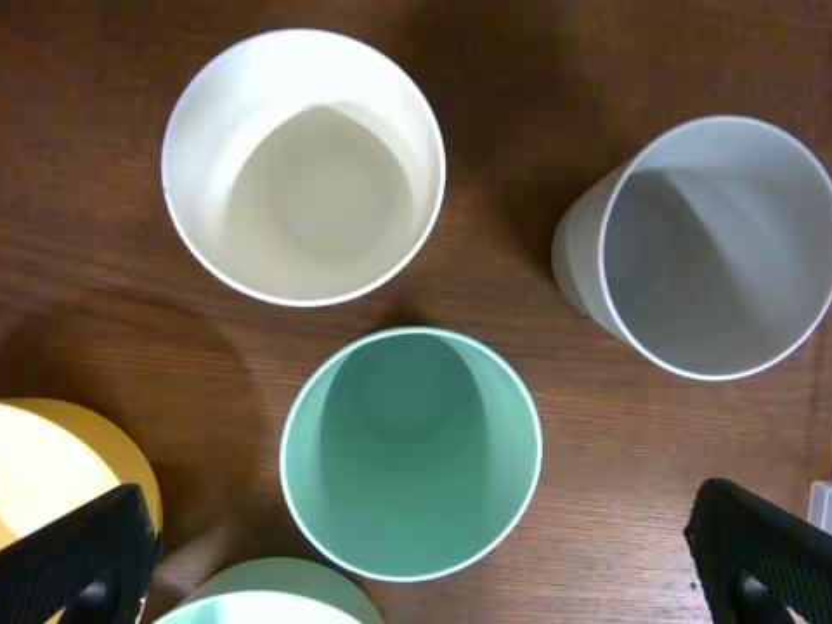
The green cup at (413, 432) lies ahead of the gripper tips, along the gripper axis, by 13 centimeters.
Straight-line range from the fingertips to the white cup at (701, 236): 19 centimeters.
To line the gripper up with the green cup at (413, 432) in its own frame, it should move 1 centimeter left and 8 centimeters down.
